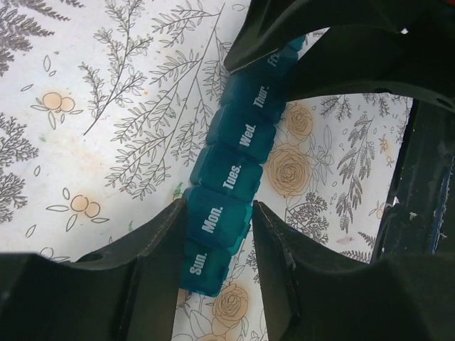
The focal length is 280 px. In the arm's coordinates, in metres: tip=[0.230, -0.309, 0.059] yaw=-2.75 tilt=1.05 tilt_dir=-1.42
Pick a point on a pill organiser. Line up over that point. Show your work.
Pill organiser: pixel (226, 173)
Where the gripper would land: (209, 206)
Offset right in the image: about 0.011 m
Offset up in the image: about 0.020 m
Image right, in the arm's axes = (cos(yaw), sin(yaw)) = (cos(-2.75), sin(-2.75)) = (-0.924, -0.382)
Image up, in the arm's axes = (-sin(yaw), cos(yaw)) = (0.382, -0.924)
Move = offset right * image right + offset up * image up = 0.011 * (-0.924, -0.382) + 0.020 * (0.382, -0.924) = (-0.003, -0.023) m
Goal = tip + move = (0.230, -0.309) + (-0.003, -0.023) = (0.227, -0.332) m
Length of the move = sqrt((-0.003)^2 + (-0.023)^2) = 0.023 m
Lined up before moving (within 0.02 m)? 0.023 >= 0.02, so no
